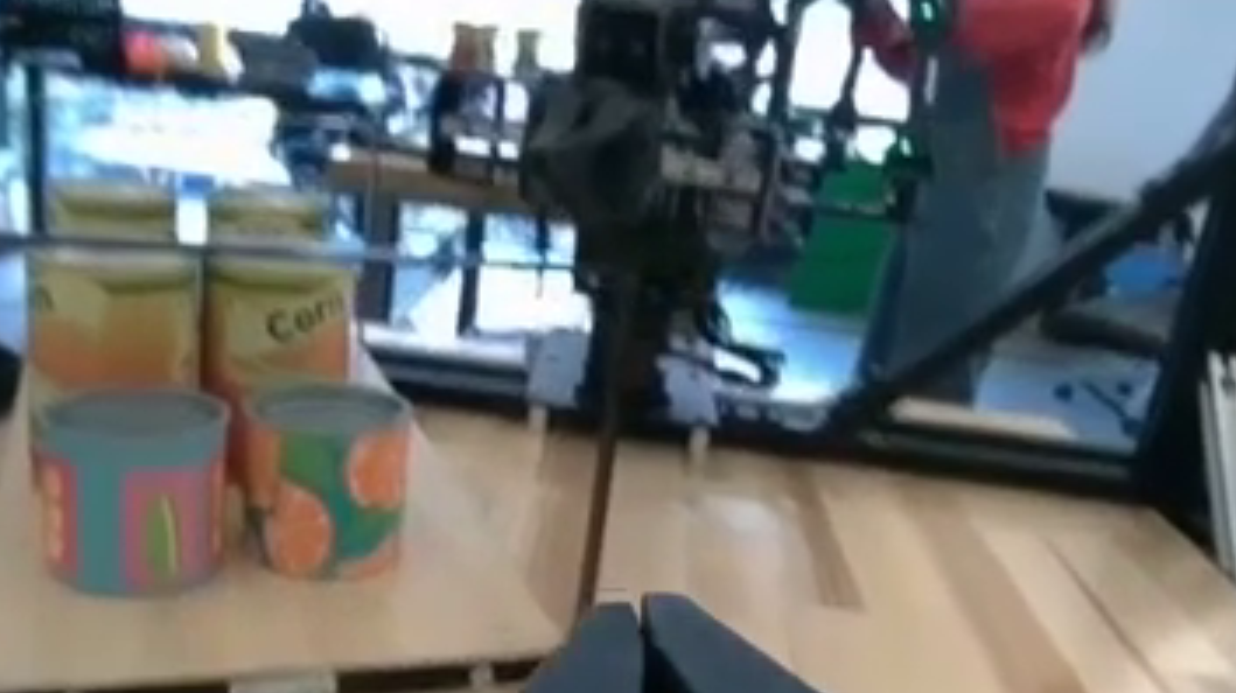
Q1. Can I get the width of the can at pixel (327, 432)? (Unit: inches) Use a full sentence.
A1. The can at pixel (327, 432) has a width of 2.2 in.

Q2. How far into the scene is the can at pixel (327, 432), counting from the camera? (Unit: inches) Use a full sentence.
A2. The camera sees the can at pixel (327, 432) at a depth of 16.3 in.

